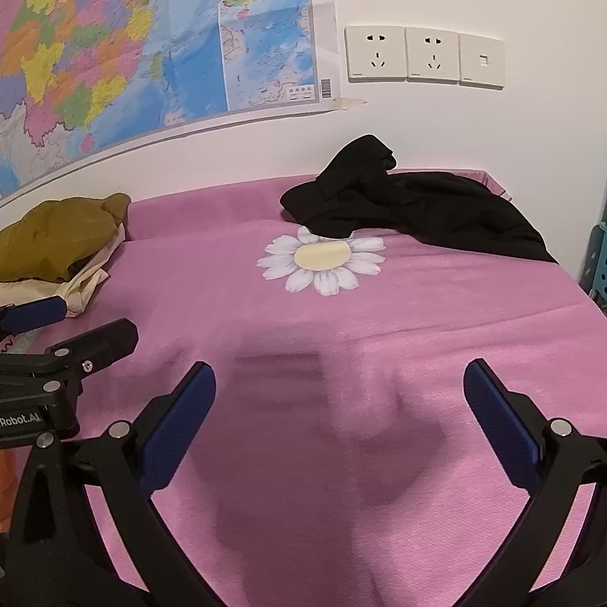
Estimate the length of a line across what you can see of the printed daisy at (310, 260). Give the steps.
Actual span ≈ 11.3 cm
Opposite edges: (270, 255), (380, 270)
Span in pixels = √((380 − 270)² + (270 − 255)²) = 111 px
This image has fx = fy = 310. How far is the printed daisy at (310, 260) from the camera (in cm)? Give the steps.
Depth = focal length × actual span ÷ span in pixels = 310 × 11.3 ÷ 111 = 31.6 cm
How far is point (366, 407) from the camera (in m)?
0.180
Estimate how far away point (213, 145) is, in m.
0.417
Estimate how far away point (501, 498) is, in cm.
12.0
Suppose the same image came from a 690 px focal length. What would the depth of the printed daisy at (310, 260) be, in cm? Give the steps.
Depth = focal length × actual span ÷ span in pixels = 690 × 11.3 ÷ 111 = 70.2 cm
